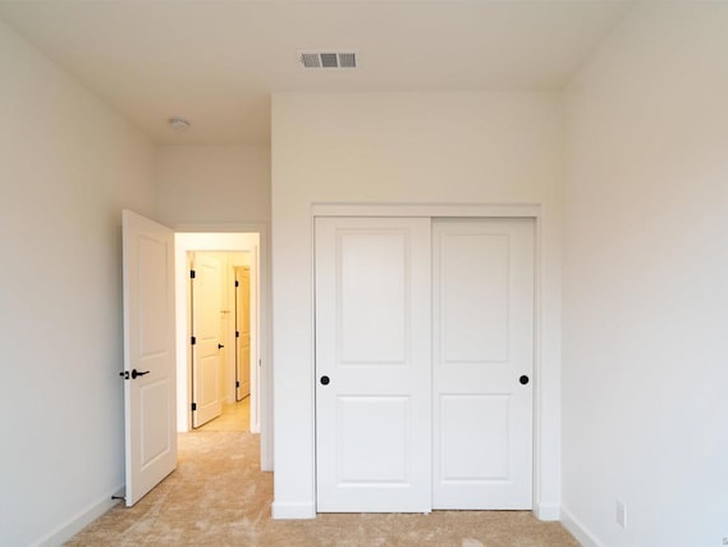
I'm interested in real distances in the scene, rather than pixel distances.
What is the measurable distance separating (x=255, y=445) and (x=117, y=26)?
369 centimetres

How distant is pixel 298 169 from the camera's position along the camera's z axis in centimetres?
285

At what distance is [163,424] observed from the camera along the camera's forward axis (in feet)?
11.6

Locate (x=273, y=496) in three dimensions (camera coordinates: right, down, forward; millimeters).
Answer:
(-668, 1644, 3210)

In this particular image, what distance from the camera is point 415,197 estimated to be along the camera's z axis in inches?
112

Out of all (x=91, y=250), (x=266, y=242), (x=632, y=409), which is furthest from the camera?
(x=266, y=242)

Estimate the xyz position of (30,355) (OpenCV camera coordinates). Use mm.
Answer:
(-1794, 441, 2381)

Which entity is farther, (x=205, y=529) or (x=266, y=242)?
(x=266, y=242)

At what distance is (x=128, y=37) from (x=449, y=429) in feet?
9.74

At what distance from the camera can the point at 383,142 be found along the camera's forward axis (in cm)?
284

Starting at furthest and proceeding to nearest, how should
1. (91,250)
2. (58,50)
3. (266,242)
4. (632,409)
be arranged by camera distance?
(266,242) > (91,250) > (58,50) > (632,409)

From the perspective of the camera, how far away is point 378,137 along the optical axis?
2844 millimetres

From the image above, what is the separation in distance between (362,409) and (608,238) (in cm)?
182

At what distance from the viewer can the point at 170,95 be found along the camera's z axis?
2.91 metres

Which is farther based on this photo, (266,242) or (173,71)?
(266,242)

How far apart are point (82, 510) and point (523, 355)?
2988 mm

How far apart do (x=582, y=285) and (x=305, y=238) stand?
1.74 m

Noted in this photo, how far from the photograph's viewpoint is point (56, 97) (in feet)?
8.57

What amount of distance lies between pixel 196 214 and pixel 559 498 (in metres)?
3.55

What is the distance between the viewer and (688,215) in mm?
1649

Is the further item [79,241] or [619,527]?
[79,241]

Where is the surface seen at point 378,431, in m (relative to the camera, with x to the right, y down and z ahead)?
(0.10, 1.06, 2.90)

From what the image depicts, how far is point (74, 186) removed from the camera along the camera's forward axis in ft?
9.12
